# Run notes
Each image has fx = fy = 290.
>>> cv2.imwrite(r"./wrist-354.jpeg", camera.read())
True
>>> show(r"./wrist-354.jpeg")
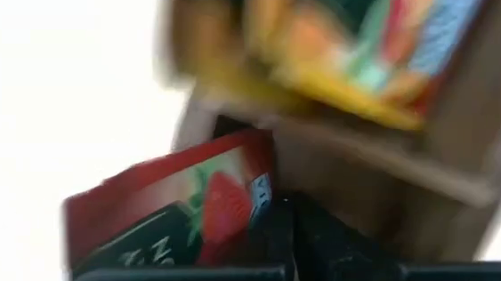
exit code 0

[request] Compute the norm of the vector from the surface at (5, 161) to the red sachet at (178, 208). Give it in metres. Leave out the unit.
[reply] 0.105
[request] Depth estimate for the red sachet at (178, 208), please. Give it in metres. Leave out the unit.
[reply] 0.069
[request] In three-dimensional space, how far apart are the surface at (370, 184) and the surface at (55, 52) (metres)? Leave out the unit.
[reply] 0.131
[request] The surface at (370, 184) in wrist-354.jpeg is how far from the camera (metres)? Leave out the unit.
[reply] 0.105
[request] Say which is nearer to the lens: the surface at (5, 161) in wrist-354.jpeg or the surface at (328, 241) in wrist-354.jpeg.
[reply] surface at (328, 241) in wrist-354.jpeg
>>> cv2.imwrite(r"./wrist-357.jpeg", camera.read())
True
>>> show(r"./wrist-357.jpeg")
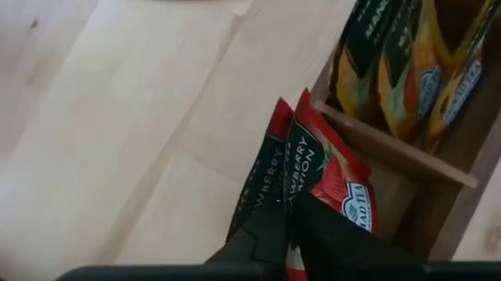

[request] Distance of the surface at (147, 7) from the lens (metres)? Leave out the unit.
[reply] 0.177
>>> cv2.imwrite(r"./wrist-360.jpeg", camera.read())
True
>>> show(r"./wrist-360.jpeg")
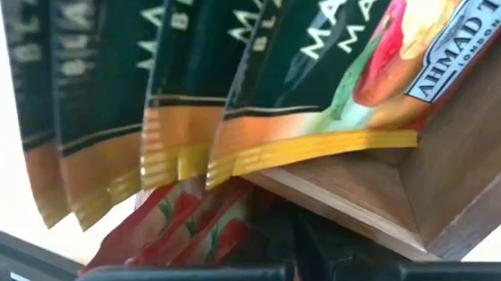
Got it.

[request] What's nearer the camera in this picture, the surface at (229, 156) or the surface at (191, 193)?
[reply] surface at (229, 156)
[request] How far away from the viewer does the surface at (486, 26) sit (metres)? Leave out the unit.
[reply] 0.066
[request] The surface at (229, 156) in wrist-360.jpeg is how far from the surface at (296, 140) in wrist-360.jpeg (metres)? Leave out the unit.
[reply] 0.018
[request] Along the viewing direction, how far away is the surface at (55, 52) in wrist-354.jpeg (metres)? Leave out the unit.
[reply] 0.114
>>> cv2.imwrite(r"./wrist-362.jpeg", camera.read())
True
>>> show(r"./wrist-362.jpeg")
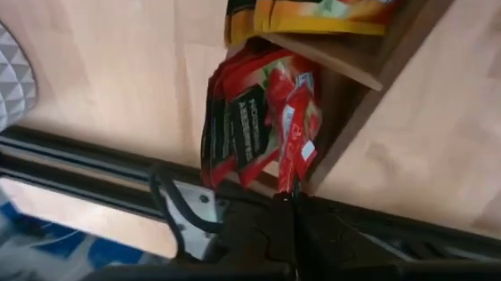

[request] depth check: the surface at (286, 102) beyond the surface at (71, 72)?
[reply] nope
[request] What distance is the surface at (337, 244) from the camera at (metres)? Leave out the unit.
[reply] 0.064
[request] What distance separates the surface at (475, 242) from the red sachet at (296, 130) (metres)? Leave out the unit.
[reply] 0.210
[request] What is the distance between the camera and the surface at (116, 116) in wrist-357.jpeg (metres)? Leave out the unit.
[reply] 0.171
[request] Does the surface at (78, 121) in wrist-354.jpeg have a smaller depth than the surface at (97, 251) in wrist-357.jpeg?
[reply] yep
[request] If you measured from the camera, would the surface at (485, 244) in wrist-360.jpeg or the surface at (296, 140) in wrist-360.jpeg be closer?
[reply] surface at (296, 140) in wrist-360.jpeg
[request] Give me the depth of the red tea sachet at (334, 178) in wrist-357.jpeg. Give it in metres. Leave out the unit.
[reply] 0.109
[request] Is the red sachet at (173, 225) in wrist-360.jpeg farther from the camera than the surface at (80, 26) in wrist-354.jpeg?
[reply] nope
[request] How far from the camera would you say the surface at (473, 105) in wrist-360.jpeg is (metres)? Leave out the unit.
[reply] 0.070
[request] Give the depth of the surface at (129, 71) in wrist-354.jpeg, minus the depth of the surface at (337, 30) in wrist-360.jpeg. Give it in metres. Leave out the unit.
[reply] 0.049
